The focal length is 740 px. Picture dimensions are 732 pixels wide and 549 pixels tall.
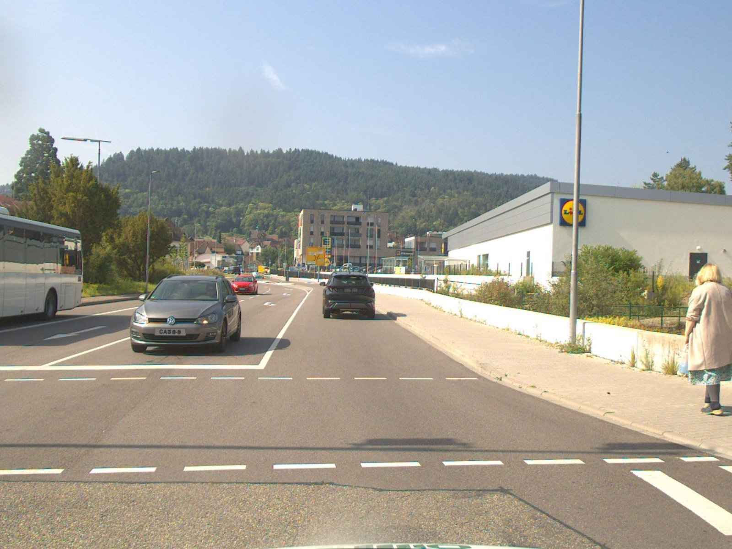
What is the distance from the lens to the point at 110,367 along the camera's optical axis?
11976mm

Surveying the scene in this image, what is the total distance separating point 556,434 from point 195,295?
38.3ft

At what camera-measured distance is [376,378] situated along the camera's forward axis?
10950 mm

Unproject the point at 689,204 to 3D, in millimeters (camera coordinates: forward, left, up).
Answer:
(55768, -24507, 5046)

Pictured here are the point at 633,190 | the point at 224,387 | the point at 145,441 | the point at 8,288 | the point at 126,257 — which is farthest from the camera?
the point at 126,257

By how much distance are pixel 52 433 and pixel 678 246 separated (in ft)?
182

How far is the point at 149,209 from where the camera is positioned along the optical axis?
50.9m

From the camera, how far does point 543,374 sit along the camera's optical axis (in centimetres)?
1131

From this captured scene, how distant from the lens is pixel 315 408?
846 cm

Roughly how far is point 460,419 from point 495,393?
6.04 ft

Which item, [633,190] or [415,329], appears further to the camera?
[633,190]

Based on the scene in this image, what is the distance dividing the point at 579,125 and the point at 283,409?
9110mm

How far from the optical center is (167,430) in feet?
23.8

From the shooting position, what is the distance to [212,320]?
1419 cm

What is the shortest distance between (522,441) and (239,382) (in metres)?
4.76

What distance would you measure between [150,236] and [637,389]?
54.0m

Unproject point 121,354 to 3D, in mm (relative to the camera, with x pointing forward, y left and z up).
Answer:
(14078, 4648, -1445)

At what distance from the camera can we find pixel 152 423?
25.0 feet

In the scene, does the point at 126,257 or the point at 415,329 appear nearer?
the point at 415,329

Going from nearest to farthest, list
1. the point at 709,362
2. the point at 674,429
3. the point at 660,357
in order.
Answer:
1. the point at 674,429
2. the point at 709,362
3. the point at 660,357

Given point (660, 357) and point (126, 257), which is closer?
point (660, 357)

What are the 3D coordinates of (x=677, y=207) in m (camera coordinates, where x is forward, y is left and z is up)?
(55.83, -23.67, 4.85)

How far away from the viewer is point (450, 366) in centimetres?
1240
